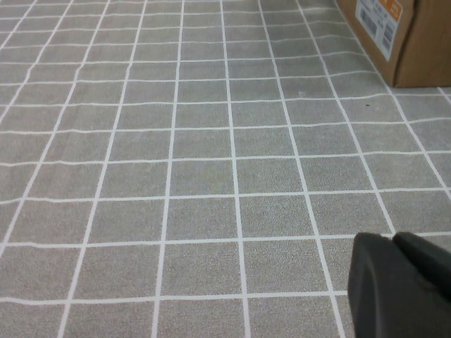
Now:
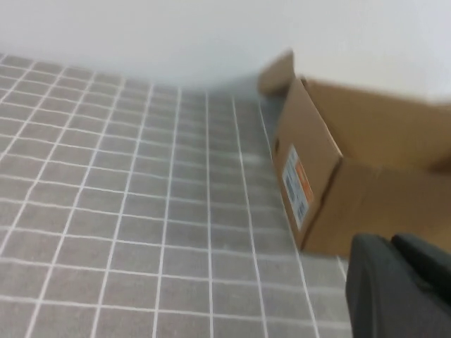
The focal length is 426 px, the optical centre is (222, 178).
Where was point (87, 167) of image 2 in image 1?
[133, 44]
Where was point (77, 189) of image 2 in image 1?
[127, 64]
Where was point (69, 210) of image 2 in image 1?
[122, 83]
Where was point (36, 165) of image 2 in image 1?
[80, 49]
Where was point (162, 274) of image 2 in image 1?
[233, 127]
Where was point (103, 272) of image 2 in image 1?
[168, 131]
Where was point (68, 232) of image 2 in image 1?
[125, 102]
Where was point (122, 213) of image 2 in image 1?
[179, 79]
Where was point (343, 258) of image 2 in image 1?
[446, 87]
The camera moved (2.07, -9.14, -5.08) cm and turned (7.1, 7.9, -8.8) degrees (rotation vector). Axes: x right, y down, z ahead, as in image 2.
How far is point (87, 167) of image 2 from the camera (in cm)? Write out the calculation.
Same point in image 1: (133, 44)
Lens distortion: small
Corrected for the turn = (133, 44) rotated by (-7.1, -7.9, 8.8) degrees = (92, 80)
Disparity in y = 80 - 167 = -87 px
Pixels from centre = 80 - 178 = -98 px
Depth = (focal length × move down - pixels from centre × move ahead) / disparity = (426 × (-9.14) - (-98) × (-5.08)) / (-87) = (-3893.64 - 497.84) / (-87) = -4391.48 / (-87) = 50.5 cm
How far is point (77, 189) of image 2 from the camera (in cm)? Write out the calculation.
Same point in image 1: (127, 64)
Lens distortion: small
Corrected for the turn = (127, 64) rotated by (-7.1, -7.9, 8.8) degrees = (82, 98)
Disparity in y = 98 - 189 = -91 px
Pixels from centre = 98 - 178 = -80 px
Depth = (focal length × move down - pixels from centre × move ahead) / disparity = (426 × (-9.14) - (-80) × (-5.08)) / (-91) = (-3893.64 - 406.4) / (-91) = -4300.04 / (-91) = 47.3 cm
